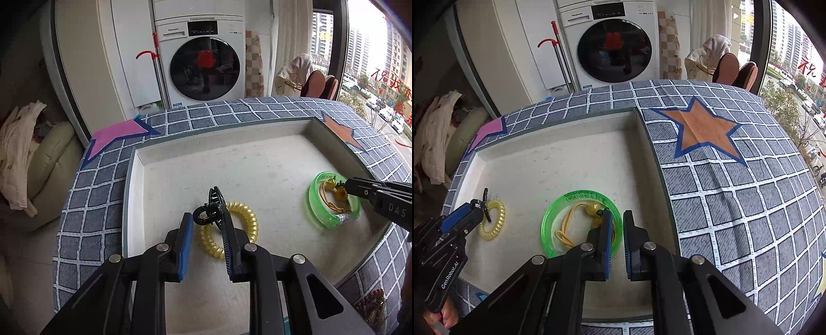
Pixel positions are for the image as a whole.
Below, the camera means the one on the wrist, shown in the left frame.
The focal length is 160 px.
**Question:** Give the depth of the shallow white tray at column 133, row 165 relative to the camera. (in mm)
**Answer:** 174 millimeters

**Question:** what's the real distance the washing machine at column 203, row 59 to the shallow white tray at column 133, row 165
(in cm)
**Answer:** 103.9 centimeters

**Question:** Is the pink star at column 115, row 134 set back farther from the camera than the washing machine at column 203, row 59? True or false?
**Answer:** False

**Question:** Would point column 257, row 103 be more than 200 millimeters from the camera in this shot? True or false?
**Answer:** True

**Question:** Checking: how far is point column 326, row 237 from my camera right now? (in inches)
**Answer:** 4.8 inches

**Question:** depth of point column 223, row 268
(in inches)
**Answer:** 4.7 inches

